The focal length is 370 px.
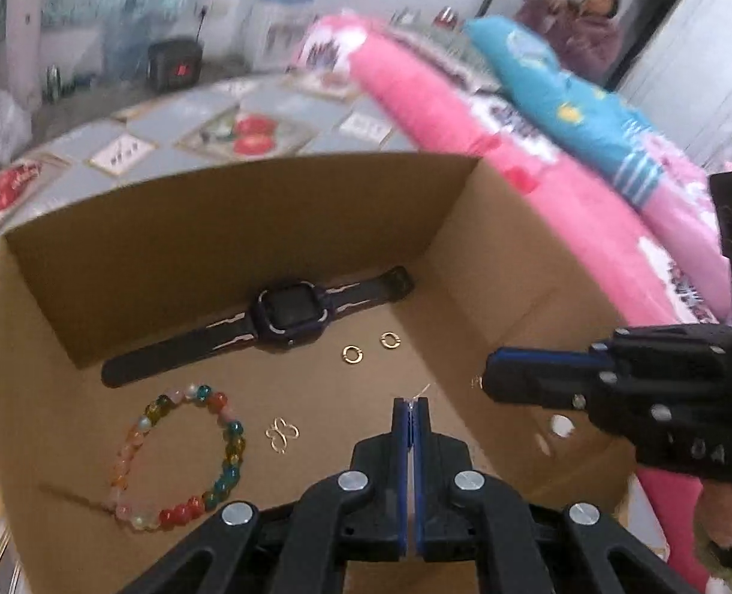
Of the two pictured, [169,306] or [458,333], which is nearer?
[169,306]

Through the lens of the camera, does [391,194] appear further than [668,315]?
No

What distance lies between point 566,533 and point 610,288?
1.238ft

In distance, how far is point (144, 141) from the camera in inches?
12.92

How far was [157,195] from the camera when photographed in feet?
0.492

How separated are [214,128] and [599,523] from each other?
458 millimetres

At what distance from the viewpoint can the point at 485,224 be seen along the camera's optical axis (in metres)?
0.258

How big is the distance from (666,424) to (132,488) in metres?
0.245

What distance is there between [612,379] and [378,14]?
233.0 centimetres

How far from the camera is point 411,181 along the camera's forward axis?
0.236 meters

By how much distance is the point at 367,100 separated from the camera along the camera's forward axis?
492 mm

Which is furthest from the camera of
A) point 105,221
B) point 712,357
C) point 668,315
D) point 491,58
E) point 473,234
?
point 491,58

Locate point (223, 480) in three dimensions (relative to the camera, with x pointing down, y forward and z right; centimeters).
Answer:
(9.8, 17.4, -8.2)

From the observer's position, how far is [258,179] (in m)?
0.177

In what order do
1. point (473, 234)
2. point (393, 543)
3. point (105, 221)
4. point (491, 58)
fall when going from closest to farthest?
point (393, 543)
point (105, 221)
point (473, 234)
point (491, 58)

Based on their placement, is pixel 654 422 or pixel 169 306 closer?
pixel 654 422

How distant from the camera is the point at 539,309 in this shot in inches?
9.08

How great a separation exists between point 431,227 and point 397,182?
0.074 meters

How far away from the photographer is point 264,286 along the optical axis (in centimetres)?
24.5

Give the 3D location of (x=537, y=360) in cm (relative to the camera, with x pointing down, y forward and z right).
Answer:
(2.4, 13.0, 6.6)

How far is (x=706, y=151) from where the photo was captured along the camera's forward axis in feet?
4.919

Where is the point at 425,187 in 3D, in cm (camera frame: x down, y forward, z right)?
(-7.7, 24.6, 4.0)

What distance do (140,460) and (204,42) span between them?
2.074 meters
